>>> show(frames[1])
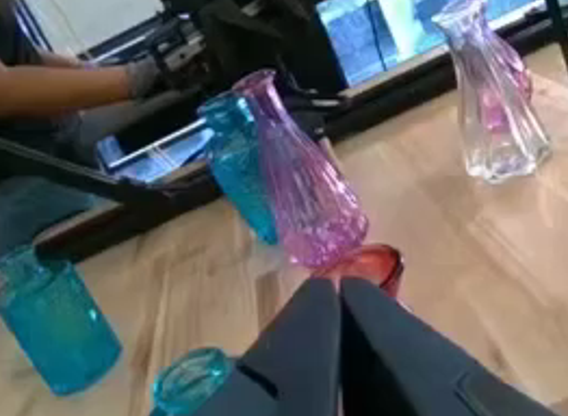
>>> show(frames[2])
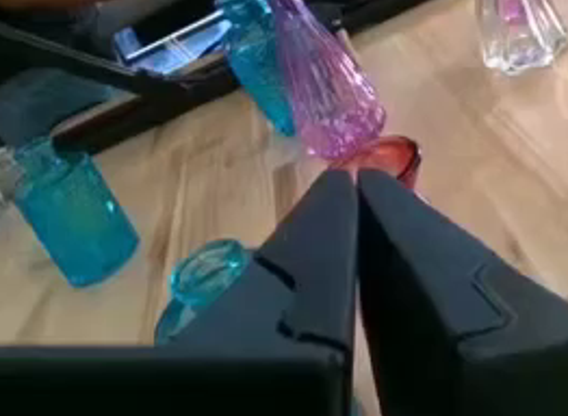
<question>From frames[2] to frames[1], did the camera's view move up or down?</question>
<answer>up</answer>
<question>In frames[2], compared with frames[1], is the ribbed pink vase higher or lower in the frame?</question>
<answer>higher</answer>
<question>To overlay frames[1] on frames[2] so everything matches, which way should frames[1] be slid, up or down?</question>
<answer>up</answer>
